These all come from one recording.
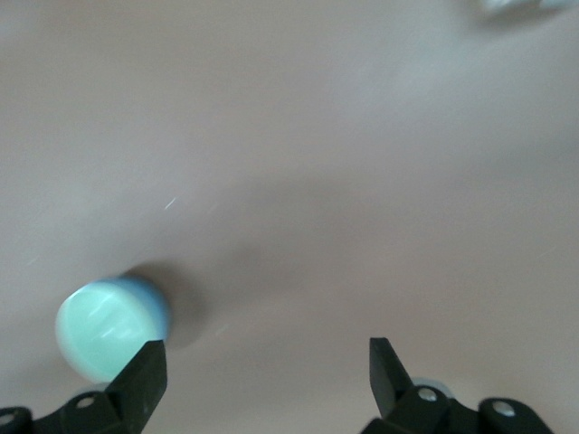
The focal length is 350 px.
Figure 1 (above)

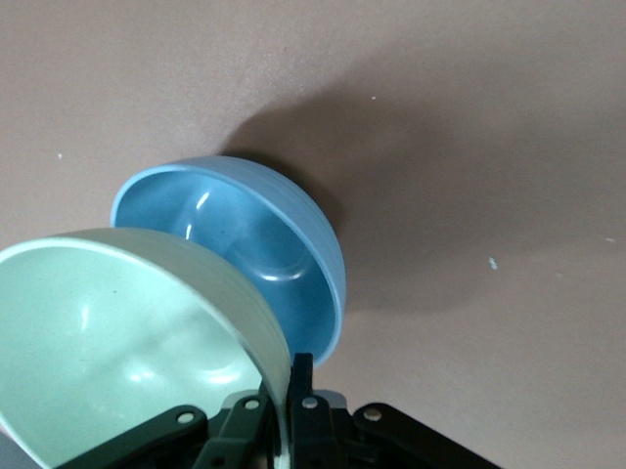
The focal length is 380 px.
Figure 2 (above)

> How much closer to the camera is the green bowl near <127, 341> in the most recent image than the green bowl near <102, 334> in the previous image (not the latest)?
271 mm.
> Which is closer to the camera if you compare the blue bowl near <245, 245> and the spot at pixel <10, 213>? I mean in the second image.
The blue bowl near <245, 245>.
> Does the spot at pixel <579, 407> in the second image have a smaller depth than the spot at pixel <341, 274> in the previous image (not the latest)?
Yes.
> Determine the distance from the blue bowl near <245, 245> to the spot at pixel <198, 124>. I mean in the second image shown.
About 75 mm.
